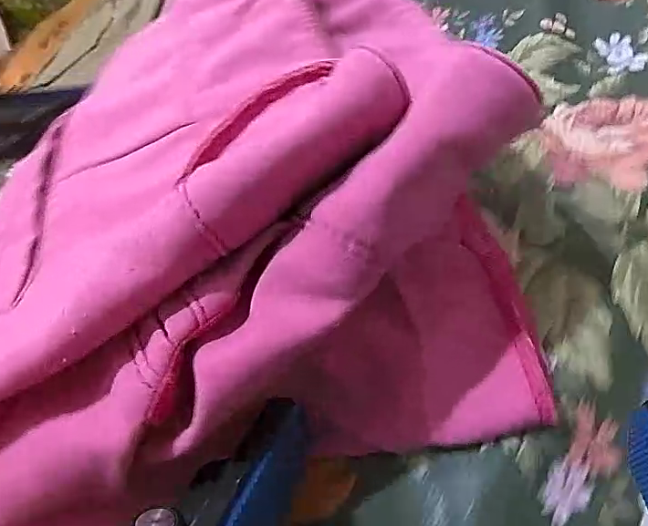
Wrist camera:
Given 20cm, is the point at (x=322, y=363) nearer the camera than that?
Yes.
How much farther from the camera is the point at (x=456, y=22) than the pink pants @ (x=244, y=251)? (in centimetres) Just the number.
13.3
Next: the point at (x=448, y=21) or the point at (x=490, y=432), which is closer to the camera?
point at (x=490, y=432)
